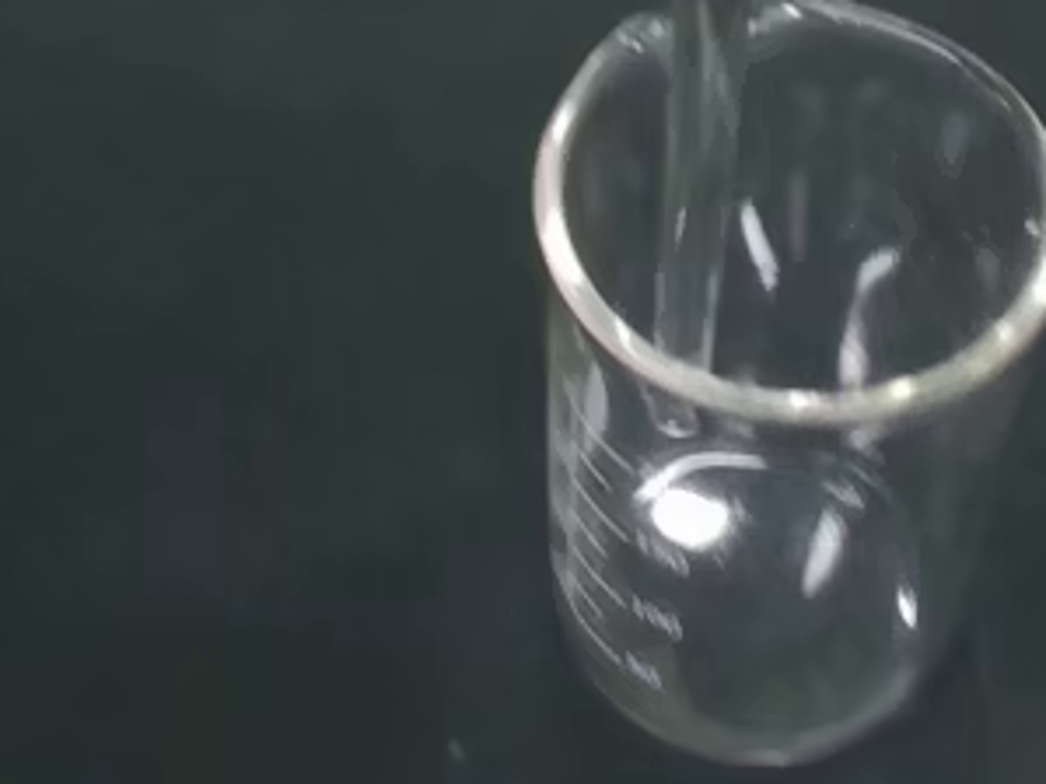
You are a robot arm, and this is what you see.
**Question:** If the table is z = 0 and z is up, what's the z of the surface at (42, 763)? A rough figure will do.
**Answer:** 0 centimeters.

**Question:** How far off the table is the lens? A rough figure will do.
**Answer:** 30 centimeters.

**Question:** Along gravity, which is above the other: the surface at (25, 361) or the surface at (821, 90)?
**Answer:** The surface at (821, 90).

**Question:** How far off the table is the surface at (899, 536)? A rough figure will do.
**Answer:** 6 centimeters.

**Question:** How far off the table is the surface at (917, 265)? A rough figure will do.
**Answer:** 7 centimeters.

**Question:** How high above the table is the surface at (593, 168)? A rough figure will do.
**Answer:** 9 centimeters.

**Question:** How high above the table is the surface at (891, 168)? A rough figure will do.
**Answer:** 8 centimeters.

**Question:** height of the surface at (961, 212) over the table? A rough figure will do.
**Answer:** 8 centimeters.

